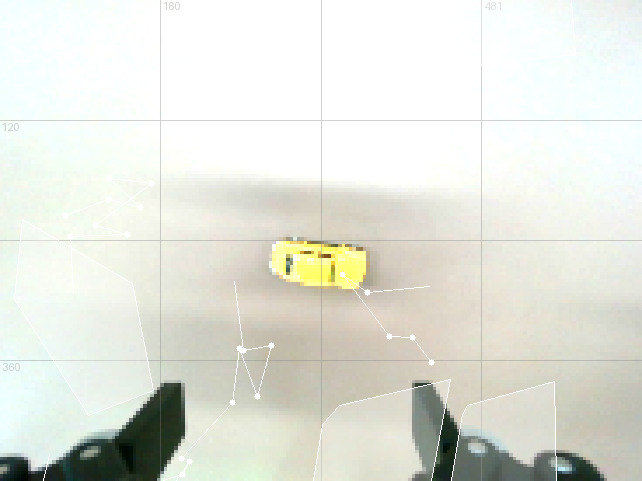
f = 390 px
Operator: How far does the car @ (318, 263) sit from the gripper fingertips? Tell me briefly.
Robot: roughly 26.0 centimetres
